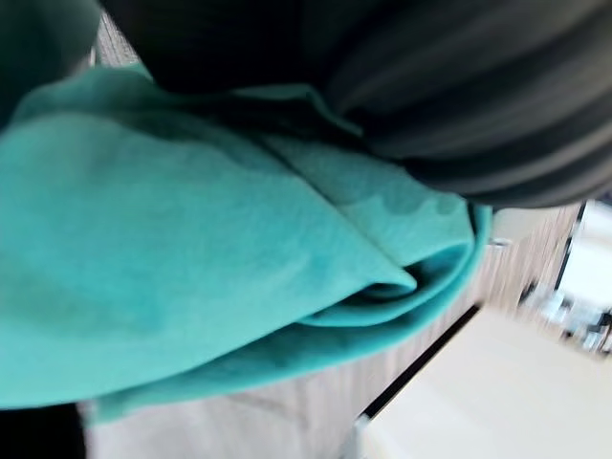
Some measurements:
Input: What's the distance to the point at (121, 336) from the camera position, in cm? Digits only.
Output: 7.6
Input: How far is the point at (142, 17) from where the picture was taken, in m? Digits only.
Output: 0.064
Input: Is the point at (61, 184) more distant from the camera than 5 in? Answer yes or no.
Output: No.
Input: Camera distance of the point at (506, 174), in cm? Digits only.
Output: 7.2
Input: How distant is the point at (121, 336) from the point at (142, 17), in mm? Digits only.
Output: 76
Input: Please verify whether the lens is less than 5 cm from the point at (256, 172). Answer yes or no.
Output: No.
